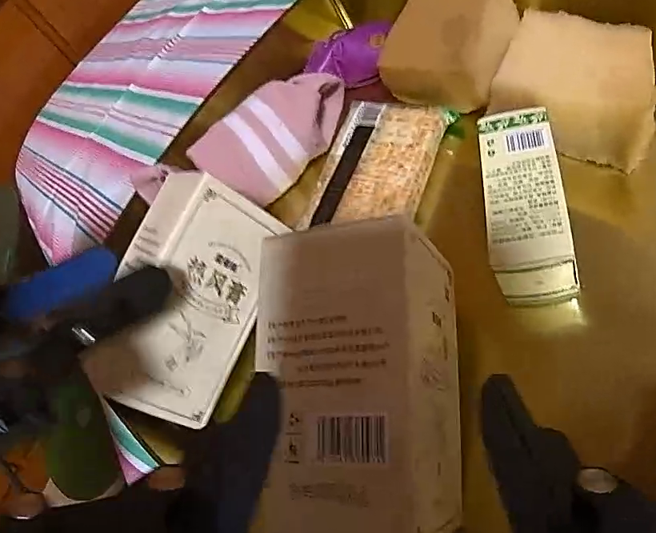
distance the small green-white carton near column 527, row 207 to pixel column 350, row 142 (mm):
95
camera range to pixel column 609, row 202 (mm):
178
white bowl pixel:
White bowl not visible
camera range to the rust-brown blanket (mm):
Not found
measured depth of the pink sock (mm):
236
